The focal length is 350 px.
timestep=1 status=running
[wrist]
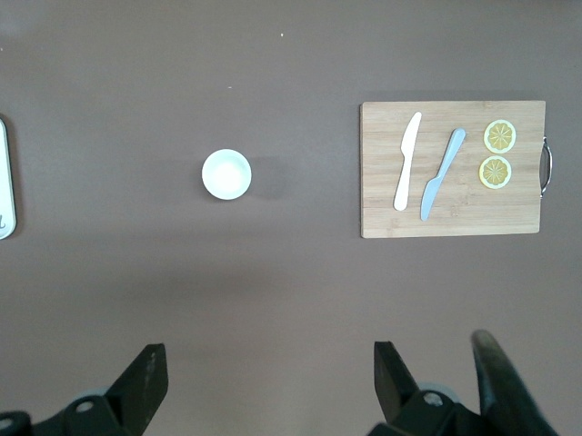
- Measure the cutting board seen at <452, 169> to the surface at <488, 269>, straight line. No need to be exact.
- 204 millimetres
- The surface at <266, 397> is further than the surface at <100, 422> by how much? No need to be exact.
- 578 millimetres
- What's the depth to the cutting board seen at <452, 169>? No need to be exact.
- 632 millimetres
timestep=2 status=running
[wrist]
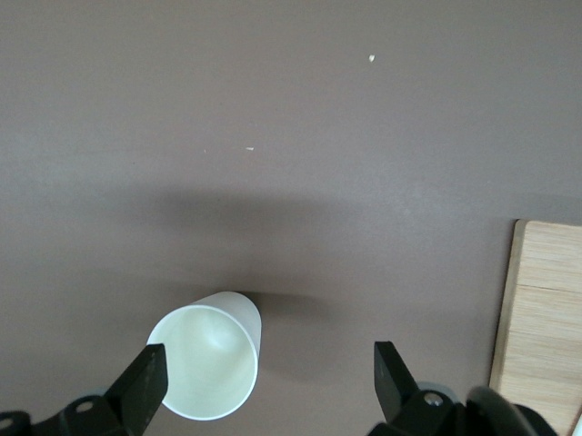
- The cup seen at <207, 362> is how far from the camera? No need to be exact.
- 281 millimetres
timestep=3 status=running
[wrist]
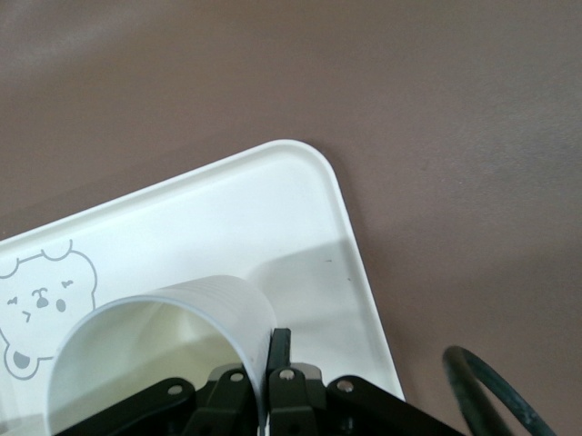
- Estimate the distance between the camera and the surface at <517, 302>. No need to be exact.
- 198 millimetres
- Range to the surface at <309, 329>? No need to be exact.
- 216 millimetres
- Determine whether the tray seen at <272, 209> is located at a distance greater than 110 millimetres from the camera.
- yes
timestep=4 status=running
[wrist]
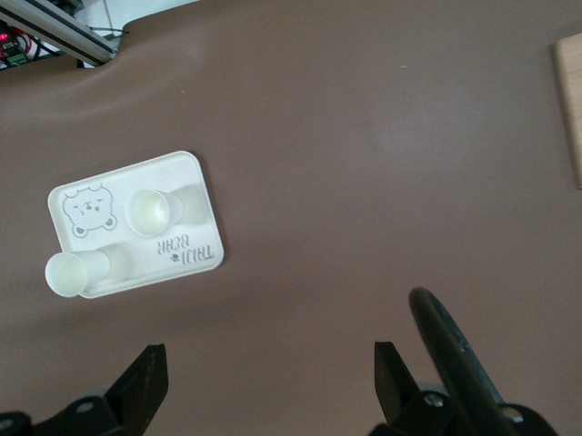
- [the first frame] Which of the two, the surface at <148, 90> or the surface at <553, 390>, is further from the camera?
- the surface at <553, 390>
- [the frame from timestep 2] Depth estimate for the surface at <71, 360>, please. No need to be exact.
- 323 millimetres
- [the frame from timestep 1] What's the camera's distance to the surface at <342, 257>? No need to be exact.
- 648 millimetres
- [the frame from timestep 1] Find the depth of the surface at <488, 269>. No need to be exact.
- 661 millimetres
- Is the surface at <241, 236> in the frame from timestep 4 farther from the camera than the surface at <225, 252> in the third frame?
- yes
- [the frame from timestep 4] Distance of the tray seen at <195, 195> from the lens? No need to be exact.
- 634 millimetres
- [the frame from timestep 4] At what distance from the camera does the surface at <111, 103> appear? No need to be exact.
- 634 millimetres
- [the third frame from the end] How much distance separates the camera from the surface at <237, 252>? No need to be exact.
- 307 millimetres
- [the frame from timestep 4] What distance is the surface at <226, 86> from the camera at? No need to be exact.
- 612 millimetres
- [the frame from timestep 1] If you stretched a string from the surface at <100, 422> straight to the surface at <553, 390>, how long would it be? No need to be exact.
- 874 millimetres
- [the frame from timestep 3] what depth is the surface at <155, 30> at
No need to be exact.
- 239 millimetres
